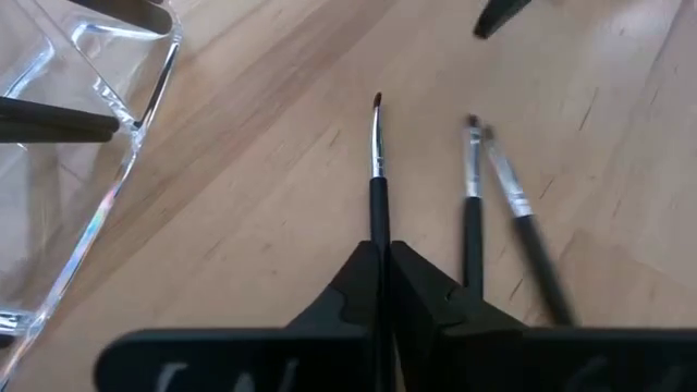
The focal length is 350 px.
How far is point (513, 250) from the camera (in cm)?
9.2
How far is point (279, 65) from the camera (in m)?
0.114
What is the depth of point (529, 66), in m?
0.113
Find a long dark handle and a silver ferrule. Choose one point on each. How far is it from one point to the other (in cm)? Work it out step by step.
Long dark handle: at (530, 240), depth ≈ 9.2 cm
Silver ferrule: at (518, 203), depth ≈ 9.5 cm
Gap across the image ≈ 1.0 cm
Depth gap = 9.5 − 9.2 = 0.3 cm
Total distance = √(gap across the image² + depth gap²) = √(1.0² + 0.3²) = 1.0 cm
